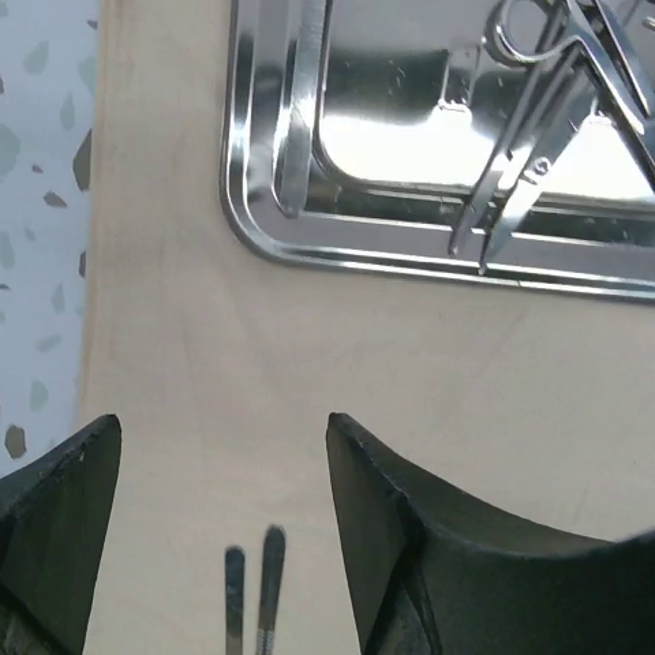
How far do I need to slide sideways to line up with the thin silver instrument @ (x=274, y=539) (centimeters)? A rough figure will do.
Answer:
2 to the right
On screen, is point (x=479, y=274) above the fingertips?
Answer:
yes
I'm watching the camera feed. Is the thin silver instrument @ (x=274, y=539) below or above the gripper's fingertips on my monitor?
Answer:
below
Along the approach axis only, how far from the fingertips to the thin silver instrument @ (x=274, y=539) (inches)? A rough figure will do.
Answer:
1
